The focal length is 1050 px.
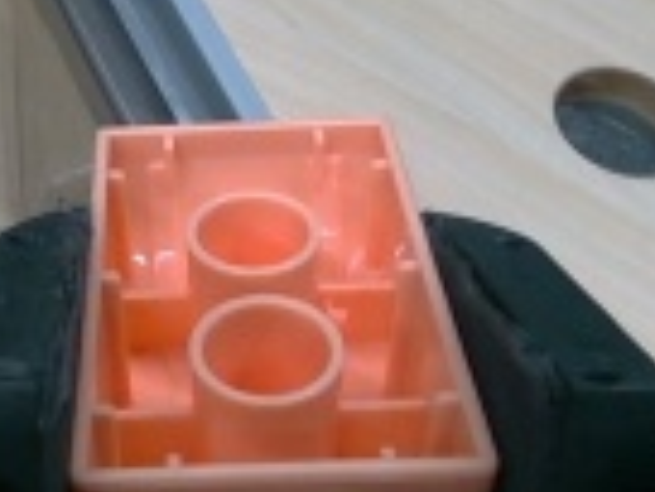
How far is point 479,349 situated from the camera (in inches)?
3.52

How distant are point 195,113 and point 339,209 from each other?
99 mm

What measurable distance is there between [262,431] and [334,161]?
4.2 centimetres

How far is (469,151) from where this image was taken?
369 mm

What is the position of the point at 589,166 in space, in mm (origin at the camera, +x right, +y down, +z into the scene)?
(88, -27, 375)

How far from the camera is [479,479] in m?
0.08

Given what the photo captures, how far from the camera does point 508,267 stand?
95 millimetres

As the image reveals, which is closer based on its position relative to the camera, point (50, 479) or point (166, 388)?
point (50, 479)

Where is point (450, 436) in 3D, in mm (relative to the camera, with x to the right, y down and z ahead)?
(10, 15, 87)

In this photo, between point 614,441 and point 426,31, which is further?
point 426,31

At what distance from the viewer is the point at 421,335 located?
94mm

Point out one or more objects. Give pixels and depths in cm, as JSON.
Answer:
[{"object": "orange brick", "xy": [272, 369], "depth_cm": 9.6}]

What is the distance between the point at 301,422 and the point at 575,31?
1.143 ft

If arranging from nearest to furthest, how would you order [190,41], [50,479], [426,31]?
1. [50,479]
2. [190,41]
3. [426,31]

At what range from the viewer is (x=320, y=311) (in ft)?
0.31

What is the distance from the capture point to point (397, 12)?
1.314 ft

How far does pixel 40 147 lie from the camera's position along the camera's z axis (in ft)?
0.86

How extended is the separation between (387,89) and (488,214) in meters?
0.06
